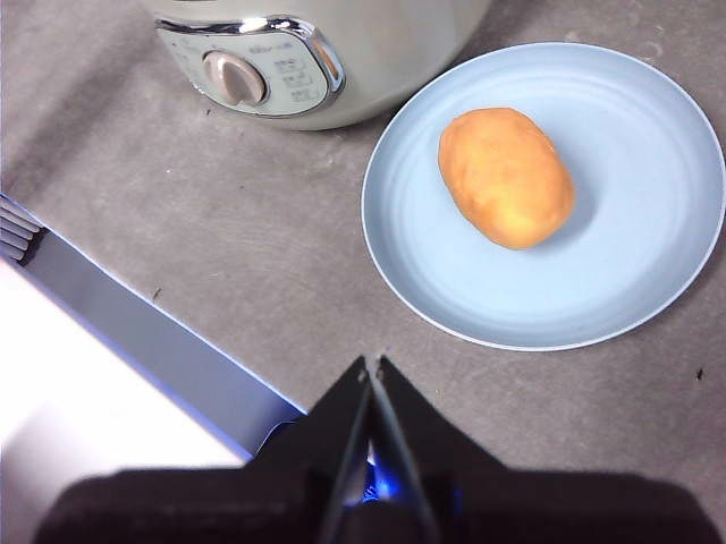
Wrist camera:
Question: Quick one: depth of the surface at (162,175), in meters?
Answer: It's 0.419m away.

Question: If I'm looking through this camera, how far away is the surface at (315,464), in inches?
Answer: About 3.1in.

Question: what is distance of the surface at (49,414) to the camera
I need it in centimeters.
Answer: About 37.0cm from the camera.

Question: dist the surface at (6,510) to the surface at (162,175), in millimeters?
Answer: I get 268mm.

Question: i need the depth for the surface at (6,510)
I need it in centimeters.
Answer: 35.3cm, roughly.

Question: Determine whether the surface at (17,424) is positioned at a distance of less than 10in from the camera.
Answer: nope

